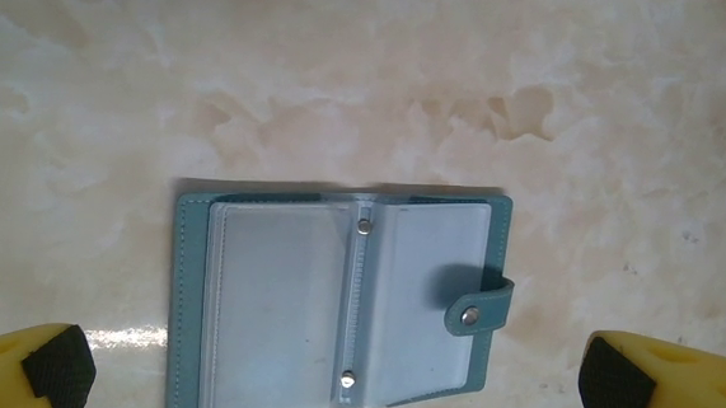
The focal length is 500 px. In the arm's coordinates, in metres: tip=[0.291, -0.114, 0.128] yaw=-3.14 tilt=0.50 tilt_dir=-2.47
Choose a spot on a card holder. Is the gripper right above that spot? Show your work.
Card holder: pixel (192, 319)
Going straight down, the gripper lands at: (222, 219)
Offset right in the image ≈ -0.012 m
Offset up in the image ≈ -0.040 m
Image right, in the arm's axes = (cos(yaw), sin(yaw)) = (cos(-3.14), sin(-3.14)) = (-1.000, -0.002)
Image up, in the arm's axes = (-sin(yaw), cos(yaw)) = (0.002, -1.000)
Move = offset right * image right + offset up * image up = -0.012 * (-1.000, -0.002) + (-0.040) * (0.002, -1.000) = (0.012, 0.040) m
New position = tip + move = (0.291, -0.114) + (0.012, 0.040) = (0.303, -0.074) m
Distance to move = sqrt(0.012^2 + 0.040^2) = 0.042 m
Lined up (within 0.02 m)? 0.042 >= 0.02, so no
